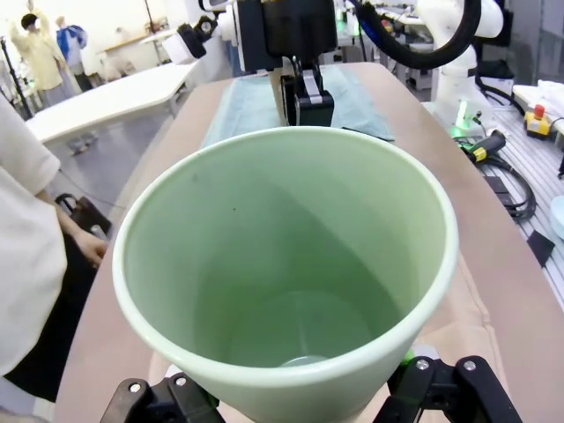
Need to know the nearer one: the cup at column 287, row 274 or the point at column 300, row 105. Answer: The cup at column 287, row 274.
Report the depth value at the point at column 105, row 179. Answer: About 264.6 cm.
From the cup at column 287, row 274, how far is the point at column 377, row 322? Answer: About 4.9 cm.
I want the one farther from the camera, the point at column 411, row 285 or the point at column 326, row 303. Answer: The point at column 326, row 303.
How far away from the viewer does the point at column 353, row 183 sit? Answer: About 12.0 cm.
